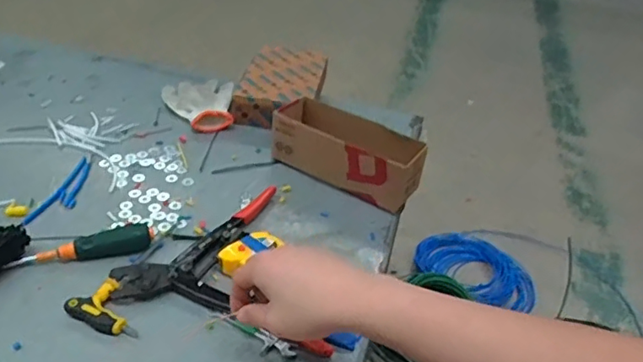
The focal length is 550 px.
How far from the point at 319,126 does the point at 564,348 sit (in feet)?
1.899

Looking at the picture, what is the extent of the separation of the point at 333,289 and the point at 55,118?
27.31 inches

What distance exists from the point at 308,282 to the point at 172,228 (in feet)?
1.094

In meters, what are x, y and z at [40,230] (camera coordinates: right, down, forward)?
(-0.363, 0.065, 0.715)

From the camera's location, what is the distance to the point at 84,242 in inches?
27.09

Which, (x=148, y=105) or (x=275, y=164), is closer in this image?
(x=275, y=164)

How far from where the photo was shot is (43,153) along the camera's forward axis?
870 mm

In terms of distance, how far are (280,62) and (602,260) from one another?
3.477 feet

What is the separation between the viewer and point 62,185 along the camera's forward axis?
80.1 centimetres

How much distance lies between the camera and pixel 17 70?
1078 mm

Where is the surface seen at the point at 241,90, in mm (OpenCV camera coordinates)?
(-140, -157, 977)

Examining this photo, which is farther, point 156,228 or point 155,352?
point 156,228

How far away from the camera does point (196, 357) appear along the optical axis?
58.6 centimetres

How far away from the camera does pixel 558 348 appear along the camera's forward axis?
403 mm

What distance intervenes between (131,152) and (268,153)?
0.721 ft

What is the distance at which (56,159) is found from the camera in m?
0.857

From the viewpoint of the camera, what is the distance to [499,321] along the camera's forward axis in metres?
0.431

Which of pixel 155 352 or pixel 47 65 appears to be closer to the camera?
pixel 155 352

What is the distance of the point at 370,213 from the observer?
2.655 ft

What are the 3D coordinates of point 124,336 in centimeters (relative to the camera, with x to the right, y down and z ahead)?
(-21.4, 16.8, 59.4)

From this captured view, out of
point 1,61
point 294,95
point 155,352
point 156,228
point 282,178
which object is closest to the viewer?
point 155,352

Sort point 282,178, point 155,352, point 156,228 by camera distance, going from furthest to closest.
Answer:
point 282,178 > point 156,228 > point 155,352

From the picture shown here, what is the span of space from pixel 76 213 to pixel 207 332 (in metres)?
0.282
